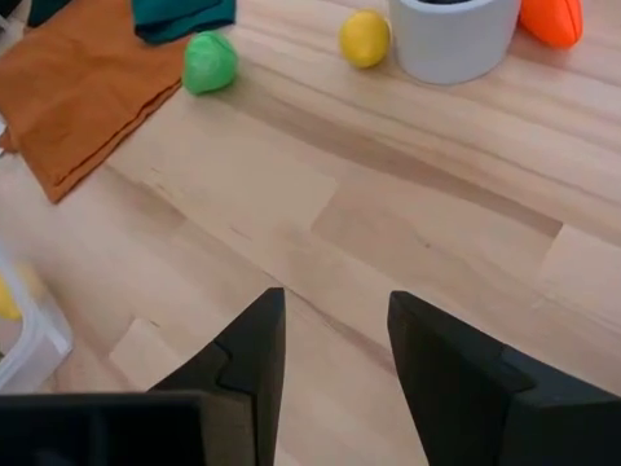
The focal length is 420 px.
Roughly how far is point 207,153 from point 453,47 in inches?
8.83

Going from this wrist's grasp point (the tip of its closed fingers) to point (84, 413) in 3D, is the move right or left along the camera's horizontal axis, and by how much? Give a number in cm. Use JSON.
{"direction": "left", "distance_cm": 2.4}

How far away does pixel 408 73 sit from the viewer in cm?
36.4

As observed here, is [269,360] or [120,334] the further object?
[120,334]

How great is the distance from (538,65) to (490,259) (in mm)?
166

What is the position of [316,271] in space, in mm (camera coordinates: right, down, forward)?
(4, 29, 322)

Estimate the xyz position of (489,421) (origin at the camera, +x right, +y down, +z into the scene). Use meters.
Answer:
(0.027, 0.029, 0.065)

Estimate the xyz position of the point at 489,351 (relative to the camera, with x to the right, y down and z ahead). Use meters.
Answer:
(0.031, 0.021, 0.074)

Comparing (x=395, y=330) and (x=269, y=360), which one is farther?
(x=395, y=330)

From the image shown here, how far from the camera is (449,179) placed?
0.323 metres

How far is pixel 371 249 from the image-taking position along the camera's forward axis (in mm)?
318

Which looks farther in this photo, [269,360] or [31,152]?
[31,152]

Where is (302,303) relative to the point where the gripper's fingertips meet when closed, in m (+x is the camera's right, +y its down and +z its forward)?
(-0.012, 0.033, 0.206)

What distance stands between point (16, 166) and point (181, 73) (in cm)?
21.9

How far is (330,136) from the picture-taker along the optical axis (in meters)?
0.363

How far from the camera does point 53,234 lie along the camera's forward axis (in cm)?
40.3

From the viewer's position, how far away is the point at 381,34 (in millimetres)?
349

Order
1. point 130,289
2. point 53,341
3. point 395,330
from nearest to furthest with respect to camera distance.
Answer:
point 395,330, point 53,341, point 130,289

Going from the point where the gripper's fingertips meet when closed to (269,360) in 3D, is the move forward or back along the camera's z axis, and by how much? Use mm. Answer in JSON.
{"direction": "back", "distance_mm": 37}

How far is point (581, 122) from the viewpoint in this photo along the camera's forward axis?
12.35 inches

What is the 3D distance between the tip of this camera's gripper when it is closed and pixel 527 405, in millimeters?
58

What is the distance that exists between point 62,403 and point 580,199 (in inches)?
13.10

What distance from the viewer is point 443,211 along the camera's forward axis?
31.5 centimetres

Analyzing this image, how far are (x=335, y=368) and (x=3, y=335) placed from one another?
314 mm

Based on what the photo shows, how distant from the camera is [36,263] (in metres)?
0.396

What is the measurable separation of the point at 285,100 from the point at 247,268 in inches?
6.41

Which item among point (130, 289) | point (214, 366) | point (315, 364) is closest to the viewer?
point (214, 366)
